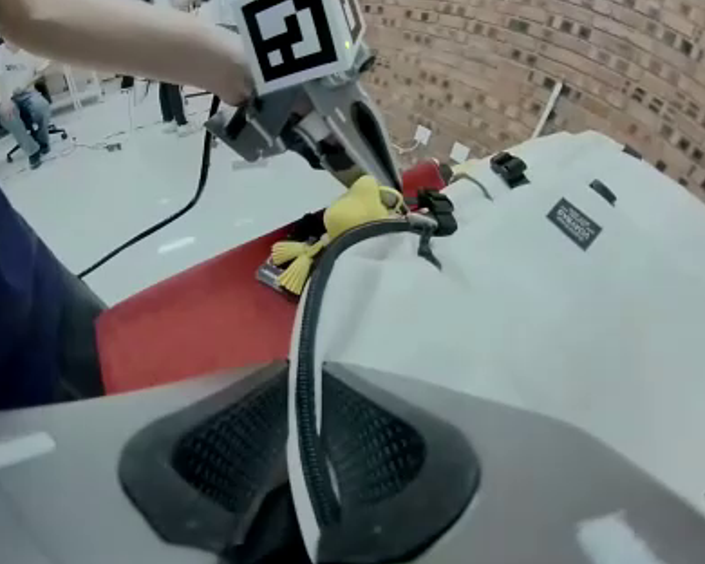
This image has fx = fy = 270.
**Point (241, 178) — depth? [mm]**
About 1482 millimetres from the camera.

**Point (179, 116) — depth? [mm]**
About 1732 millimetres from the camera.

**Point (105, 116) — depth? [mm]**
About 1733 millimetres from the camera.

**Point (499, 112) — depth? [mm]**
About 1042 millimetres from the camera.

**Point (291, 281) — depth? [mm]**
About 201 millimetres from the camera.

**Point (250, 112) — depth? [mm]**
About 152 millimetres from the camera.

